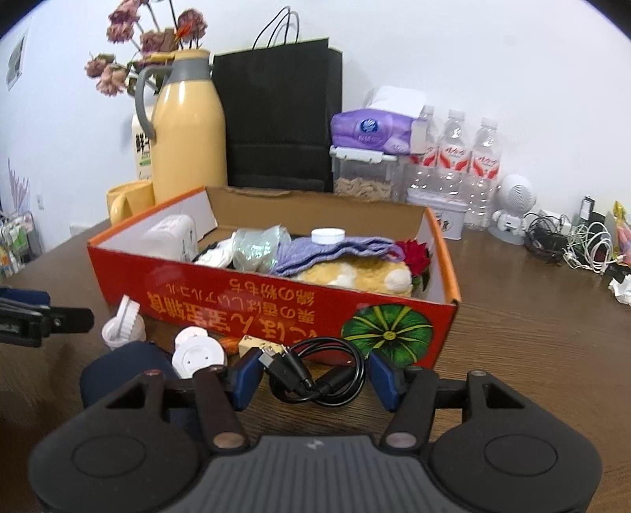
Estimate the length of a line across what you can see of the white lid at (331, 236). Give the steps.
Physical size ≈ 3.0 cm
Edge pixels: (311, 236), (345, 236)
Size in the image = 345 - 311 = 34 px
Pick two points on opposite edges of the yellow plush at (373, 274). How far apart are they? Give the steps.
Physical size ≈ 7.8 cm
Edge pixels: (311, 266), (411, 279)
Size in the image = √((411 - 311)² + (279 - 266)²) = 101 px
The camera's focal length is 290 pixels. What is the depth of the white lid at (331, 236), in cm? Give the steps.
Distance = focal length × physical size / size in the image = 290 × 3.0 / 34 = 25.6 cm
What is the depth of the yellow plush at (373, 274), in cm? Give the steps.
Distance = focal length × physical size / size in the image = 290 × 7.8 / 101 = 22.4 cm
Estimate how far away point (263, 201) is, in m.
0.403
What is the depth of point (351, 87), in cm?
49.4
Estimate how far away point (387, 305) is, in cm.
17.1
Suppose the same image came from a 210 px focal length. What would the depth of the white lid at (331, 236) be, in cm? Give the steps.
Distance = focal length × physical size / size in the image = 210 × 3.0 / 34 = 18.5 cm
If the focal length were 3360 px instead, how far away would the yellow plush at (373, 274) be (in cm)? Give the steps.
Distance = focal length × physical size / size in the image = 3360 × 7.8 / 101 = 259.5 cm
